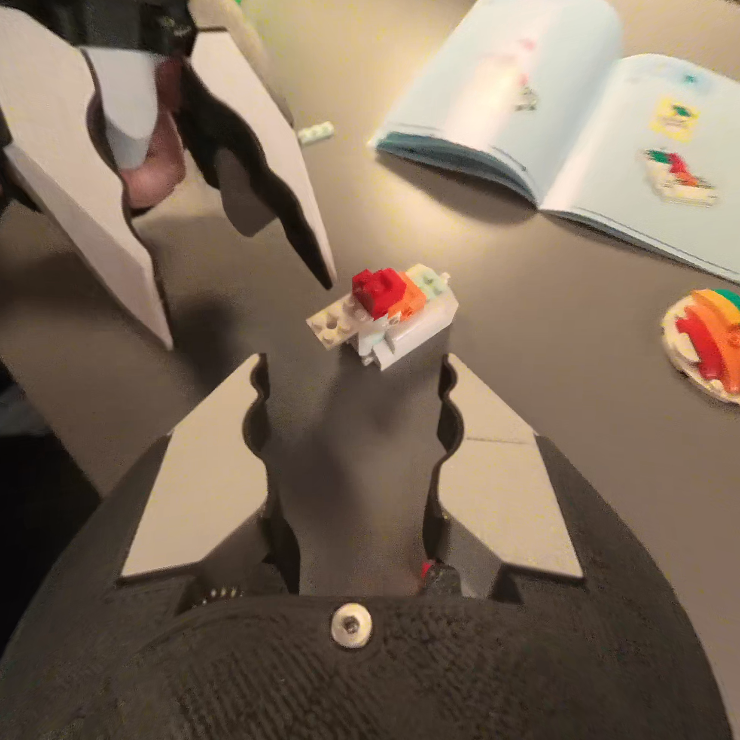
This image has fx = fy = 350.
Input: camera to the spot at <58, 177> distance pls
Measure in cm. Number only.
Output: 9.6
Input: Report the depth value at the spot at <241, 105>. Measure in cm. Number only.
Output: 13.5
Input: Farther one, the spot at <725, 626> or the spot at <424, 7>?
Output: spot at <424, 7>
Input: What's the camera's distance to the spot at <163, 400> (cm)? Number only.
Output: 17.6
